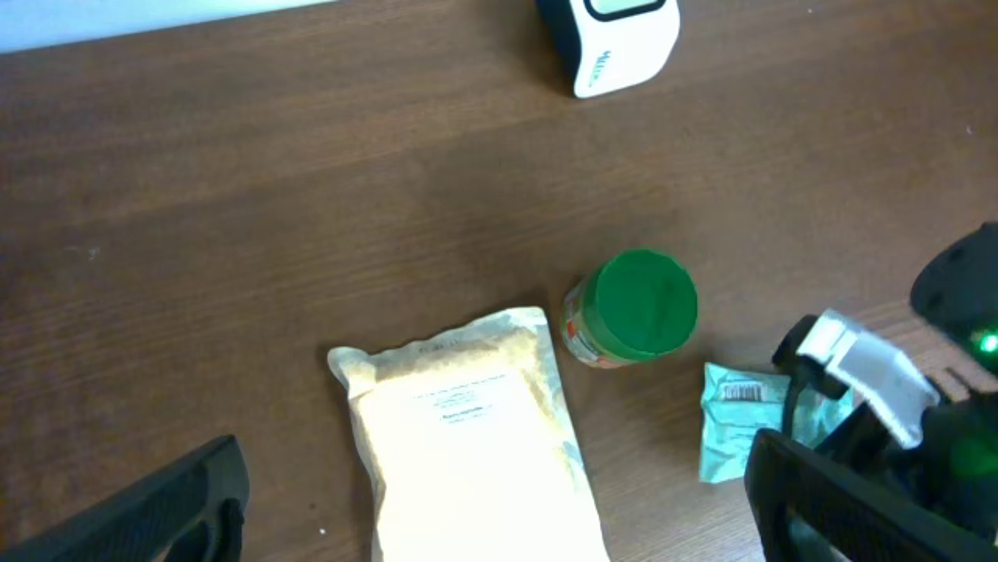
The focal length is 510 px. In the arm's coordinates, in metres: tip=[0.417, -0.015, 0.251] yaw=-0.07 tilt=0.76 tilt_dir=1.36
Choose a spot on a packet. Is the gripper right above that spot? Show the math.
Packet: pixel (462, 423)
Going straight down, the gripper lands at: (447, 442)
Offset right in the image ≈ 0.008 m
Offset up in the image ≈ 0.012 m
Image right, in the arm's axes = (cos(yaw), sin(yaw)) = (cos(-0.07), sin(-0.07)) = (0.998, -0.070)
Image up, in the arm's axes = (-sin(yaw), cos(yaw)) = (0.070, 0.998)
Move = offset right × image right + offset up × image up = 0.008 × (0.998, -0.070) + 0.012 × (0.070, 0.998) = (0.009, 0.011) m
New position = tip + move = (0.417, -0.015) + (0.009, 0.011) = (0.426, -0.004) m
Distance to move = √(0.009² + 0.011²) = 0.014 m
Lined up (within 0.02 m)? 0.014 < 0.02, so yes
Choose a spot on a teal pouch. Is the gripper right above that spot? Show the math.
Teal pouch: pixel (743, 395)
Going straight down, the gripper lands at: (447, 442)
Offset right in the image ≈ 0.210 m
Offset up in the image ≈ 0.033 m
Image right, in the arm's axes = (cos(yaw), sin(yaw)) = (cos(-0.07), sin(-0.07)) = (0.998, -0.070)
Image up, in the arm's axes = (-sin(yaw), cos(yaw)) = (0.070, 0.998)
Move = offset right × image right + offset up × image up = 0.210 × (0.998, -0.070) + 0.033 × (0.070, 0.998) = (0.212, 0.018) m
New position = tip + move = (0.417, -0.015) + (0.212, 0.018) = (0.629, 0.003) m
Distance to move = √(0.212² + 0.018²) = 0.213 m
Lined up (within 0.02 m)? 0.213 ≥ 0.02, so no
